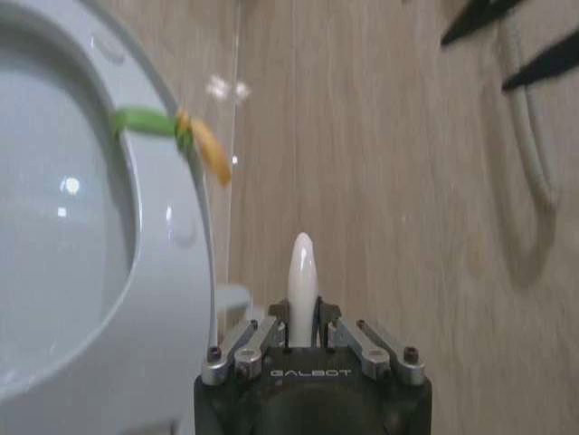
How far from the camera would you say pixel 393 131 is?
0.55 meters

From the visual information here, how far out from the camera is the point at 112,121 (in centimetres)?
35.1

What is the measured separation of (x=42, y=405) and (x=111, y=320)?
0.203 ft

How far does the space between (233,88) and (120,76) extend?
60.1 centimetres

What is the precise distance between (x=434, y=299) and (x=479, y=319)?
6.3 cm

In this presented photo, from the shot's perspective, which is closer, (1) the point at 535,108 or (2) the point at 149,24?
(1) the point at 535,108

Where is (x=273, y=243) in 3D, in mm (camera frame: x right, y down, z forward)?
(-44, 41, 725)

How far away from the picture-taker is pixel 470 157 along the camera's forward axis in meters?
0.46

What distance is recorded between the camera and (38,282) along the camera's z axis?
0.29 m

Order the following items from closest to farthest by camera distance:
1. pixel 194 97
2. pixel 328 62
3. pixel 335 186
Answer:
1. pixel 335 186
2. pixel 328 62
3. pixel 194 97

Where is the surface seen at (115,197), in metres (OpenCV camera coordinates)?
(-0.211, -0.021, 0.350)

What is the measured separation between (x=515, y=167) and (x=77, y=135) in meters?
0.58

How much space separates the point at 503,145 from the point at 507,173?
3.3 centimetres

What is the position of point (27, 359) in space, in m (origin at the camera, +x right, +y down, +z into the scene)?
(-0.235, 0.093, 0.260)

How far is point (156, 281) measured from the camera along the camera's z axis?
29.6cm

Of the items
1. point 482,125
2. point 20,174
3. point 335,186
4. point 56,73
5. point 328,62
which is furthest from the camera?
point 328,62

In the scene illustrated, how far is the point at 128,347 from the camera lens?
0.870 feet

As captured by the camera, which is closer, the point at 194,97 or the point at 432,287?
the point at 432,287

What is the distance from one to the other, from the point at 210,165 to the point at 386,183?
1.061ft

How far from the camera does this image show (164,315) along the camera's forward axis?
29.2 cm

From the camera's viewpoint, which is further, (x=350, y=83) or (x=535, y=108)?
(x=350, y=83)

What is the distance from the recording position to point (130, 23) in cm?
72.3

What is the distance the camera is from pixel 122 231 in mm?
338
